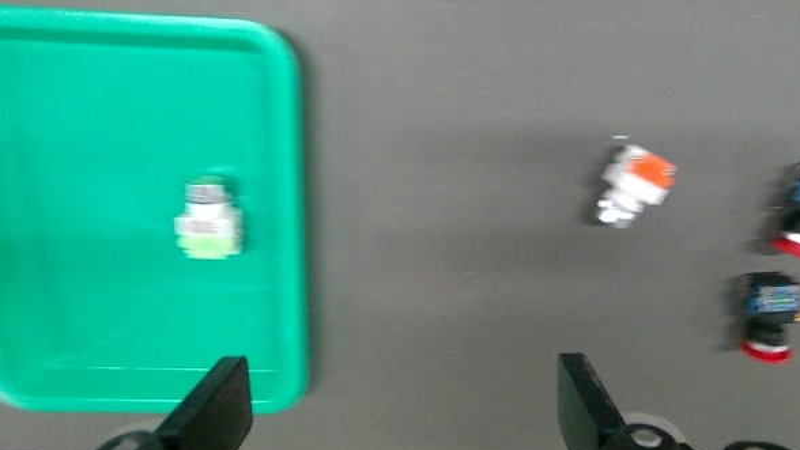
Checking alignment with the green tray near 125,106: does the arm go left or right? left
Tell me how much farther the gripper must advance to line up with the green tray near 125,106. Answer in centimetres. 25.1
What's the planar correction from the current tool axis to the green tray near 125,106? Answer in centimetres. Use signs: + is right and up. (-23.3, 10.6)
